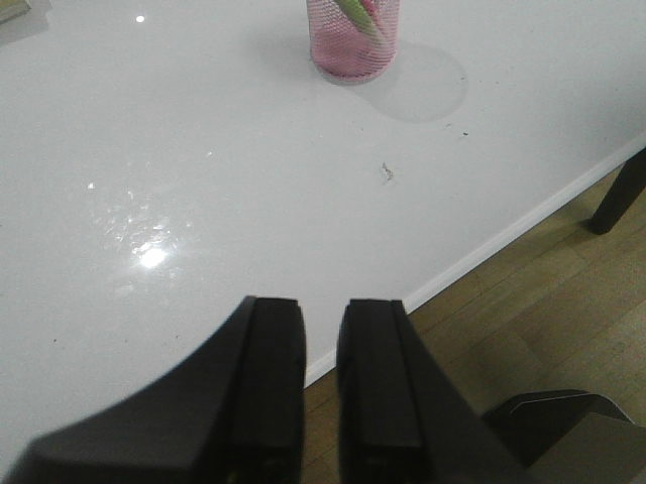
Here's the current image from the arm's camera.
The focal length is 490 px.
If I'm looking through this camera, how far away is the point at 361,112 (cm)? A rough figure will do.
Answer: About 43 cm.
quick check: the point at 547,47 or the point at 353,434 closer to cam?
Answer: The point at 353,434.
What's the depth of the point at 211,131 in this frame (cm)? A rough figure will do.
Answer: About 43 cm.
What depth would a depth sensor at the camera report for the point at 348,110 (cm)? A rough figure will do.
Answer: About 43 cm.
